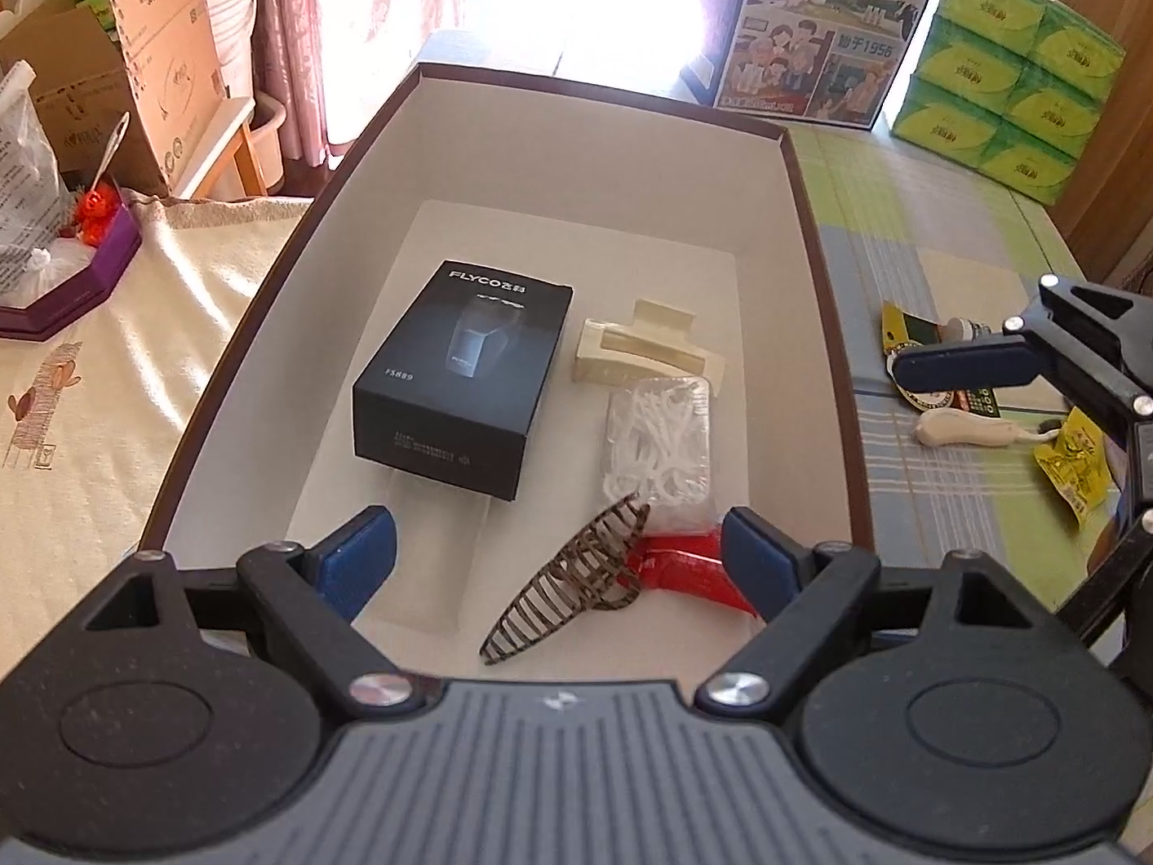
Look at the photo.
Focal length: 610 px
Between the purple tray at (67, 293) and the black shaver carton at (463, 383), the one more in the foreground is the black shaver carton.
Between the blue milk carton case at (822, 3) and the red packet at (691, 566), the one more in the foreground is the red packet.
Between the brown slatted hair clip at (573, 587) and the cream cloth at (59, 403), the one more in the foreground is the brown slatted hair clip.
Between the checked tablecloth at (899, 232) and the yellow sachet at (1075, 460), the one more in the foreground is the yellow sachet.
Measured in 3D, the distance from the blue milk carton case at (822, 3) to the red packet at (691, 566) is 52 centimetres.
